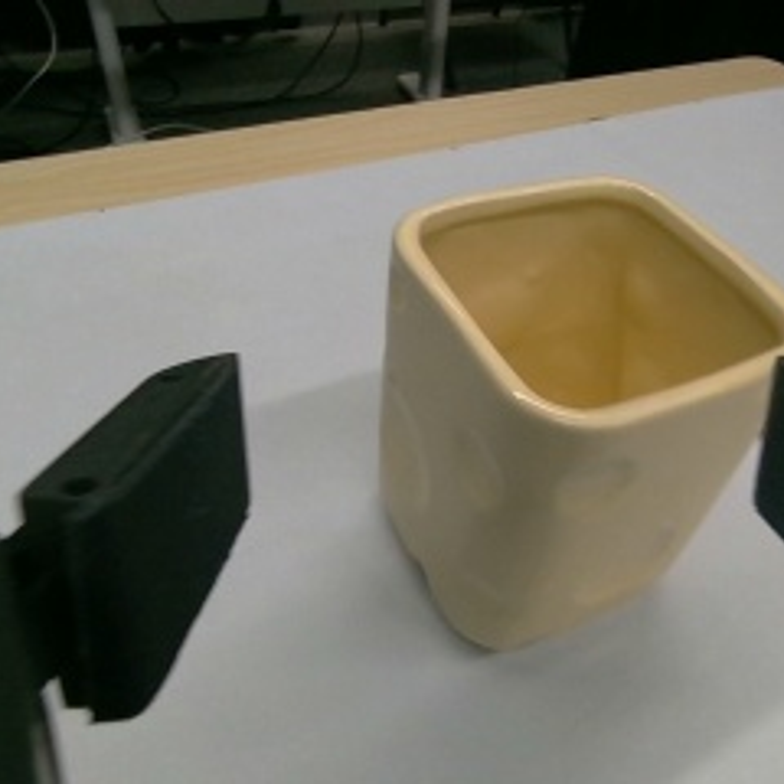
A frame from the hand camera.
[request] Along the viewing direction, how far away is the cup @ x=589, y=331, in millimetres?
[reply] ~228 mm.
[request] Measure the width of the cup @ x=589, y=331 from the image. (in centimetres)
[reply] ~10.2 cm.
